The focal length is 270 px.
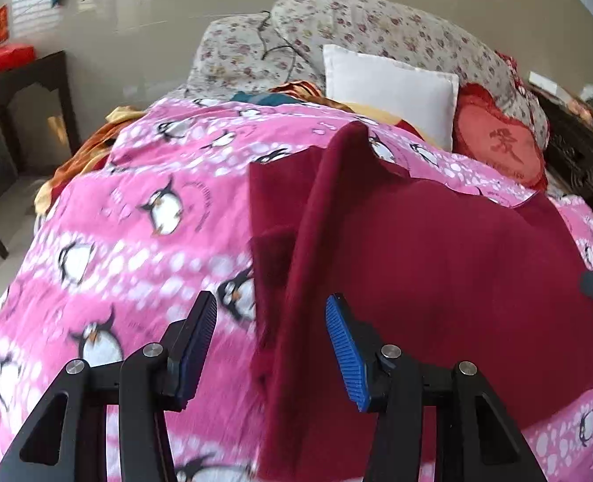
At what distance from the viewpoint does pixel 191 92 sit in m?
0.714

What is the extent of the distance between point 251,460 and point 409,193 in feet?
0.703

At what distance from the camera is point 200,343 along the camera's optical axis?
0.285 ft

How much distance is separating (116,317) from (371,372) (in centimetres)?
16.7

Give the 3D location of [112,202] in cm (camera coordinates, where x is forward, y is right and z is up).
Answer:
(22.0, -17.8, 3.7)

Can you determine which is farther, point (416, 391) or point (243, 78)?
point (243, 78)

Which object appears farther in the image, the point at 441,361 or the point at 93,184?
the point at 93,184

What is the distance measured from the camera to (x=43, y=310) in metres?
0.155

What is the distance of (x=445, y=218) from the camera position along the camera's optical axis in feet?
0.608

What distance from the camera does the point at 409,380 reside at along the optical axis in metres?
0.066

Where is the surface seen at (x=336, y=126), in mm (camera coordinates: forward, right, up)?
(297, 49, 133)

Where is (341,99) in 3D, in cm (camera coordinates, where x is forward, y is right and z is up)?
(62.1, 12.1, 35.7)

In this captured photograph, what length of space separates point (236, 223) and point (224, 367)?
4.09 inches

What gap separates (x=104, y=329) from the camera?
0.143 m

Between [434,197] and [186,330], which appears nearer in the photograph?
[186,330]

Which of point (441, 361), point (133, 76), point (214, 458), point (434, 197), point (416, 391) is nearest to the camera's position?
point (416, 391)

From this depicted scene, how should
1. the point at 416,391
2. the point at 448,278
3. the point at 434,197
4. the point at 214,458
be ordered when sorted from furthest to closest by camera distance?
the point at 434,197
the point at 448,278
the point at 214,458
the point at 416,391

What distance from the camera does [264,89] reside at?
26.52 inches

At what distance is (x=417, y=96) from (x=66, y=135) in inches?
71.27

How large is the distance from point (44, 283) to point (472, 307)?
36.7 cm

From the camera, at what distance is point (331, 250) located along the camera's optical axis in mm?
161

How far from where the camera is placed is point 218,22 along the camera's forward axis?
0.628 meters

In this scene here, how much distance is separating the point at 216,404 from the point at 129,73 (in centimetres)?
140.9
